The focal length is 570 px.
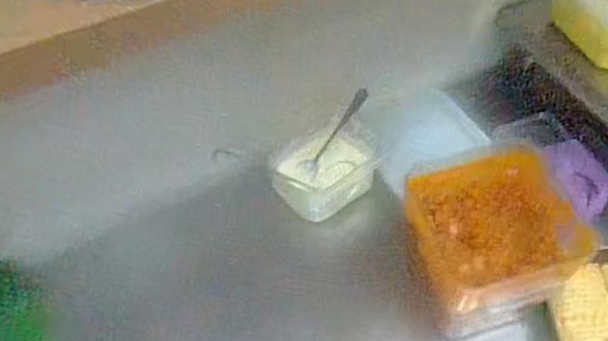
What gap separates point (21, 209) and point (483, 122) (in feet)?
2.205

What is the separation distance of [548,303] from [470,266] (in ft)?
0.371

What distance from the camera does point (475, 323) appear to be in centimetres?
65.8

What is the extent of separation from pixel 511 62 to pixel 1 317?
0.787m

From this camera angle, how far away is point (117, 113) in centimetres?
79.1

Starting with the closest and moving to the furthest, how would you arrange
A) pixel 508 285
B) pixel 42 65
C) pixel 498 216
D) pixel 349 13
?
pixel 508 285 < pixel 498 216 < pixel 42 65 < pixel 349 13

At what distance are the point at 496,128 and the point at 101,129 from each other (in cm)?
59.1

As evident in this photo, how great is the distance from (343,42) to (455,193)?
31.5 centimetres

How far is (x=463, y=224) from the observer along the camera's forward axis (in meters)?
0.675

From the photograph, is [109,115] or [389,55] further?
[389,55]

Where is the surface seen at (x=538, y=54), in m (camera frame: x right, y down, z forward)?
(0.371, -0.184, 0.873)

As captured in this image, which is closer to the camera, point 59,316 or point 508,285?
point 508,285

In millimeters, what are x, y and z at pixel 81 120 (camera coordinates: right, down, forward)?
(-290, -65, 770)

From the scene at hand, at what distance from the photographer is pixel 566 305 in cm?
66.6

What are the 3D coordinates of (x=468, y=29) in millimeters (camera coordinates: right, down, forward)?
(261, -223, 886)

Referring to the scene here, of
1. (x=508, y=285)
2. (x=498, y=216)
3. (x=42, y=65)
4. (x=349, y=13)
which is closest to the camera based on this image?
(x=508, y=285)

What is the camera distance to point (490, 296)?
0.594m

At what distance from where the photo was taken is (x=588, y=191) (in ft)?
2.522

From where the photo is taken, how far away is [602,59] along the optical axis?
74.9cm

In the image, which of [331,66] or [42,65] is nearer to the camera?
[42,65]

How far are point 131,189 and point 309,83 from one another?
302 mm

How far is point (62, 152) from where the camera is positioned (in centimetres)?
76.5

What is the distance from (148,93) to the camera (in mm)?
803
